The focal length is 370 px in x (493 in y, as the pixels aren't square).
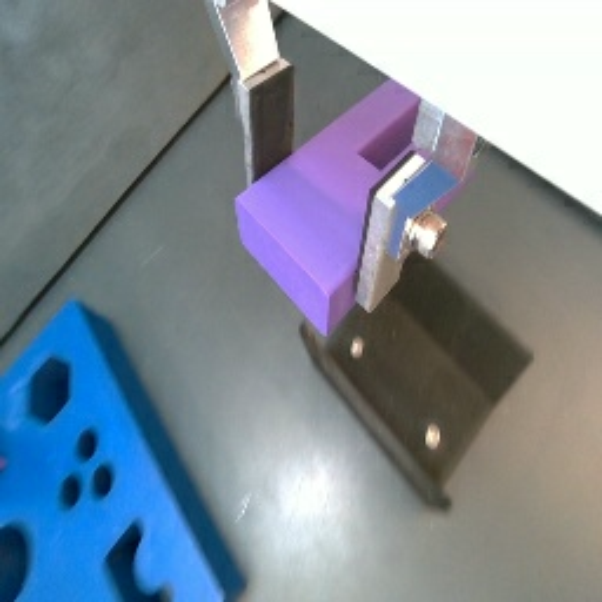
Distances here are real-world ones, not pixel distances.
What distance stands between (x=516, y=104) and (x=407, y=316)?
24.8 cm

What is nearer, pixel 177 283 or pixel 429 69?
pixel 429 69

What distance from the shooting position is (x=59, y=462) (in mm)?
281

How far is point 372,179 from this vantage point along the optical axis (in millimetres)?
154

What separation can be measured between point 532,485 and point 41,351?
396 millimetres

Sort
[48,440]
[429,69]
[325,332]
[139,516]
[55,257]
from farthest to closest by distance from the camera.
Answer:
1. [55,257]
2. [48,440]
3. [139,516]
4. [325,332]
5. [429,69]

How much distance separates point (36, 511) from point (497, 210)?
1.362 ft

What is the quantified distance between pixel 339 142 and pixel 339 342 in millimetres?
162

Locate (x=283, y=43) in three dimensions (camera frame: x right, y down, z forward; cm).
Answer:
(-1.2, -22.6, 42.3)

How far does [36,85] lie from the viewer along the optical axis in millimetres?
350

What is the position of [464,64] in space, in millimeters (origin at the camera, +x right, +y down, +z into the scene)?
(32, -33, 68)

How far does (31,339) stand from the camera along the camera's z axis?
380 millimetres

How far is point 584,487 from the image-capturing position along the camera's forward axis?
25.4 centimetres

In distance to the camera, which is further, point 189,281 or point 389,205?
point 189,281

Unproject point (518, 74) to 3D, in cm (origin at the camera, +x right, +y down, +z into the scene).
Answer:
(3.8, -2.9, 6.2)

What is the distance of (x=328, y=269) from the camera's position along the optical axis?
133 mm

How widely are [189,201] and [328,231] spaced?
0.28 meters

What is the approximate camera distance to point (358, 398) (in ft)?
0.81

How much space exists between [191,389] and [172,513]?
0.303 feet

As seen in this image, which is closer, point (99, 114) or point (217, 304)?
point (217, 304)

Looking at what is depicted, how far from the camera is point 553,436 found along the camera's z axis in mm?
266

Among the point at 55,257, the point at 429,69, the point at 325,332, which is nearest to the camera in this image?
the point at 429,69

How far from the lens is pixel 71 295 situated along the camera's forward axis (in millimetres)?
385
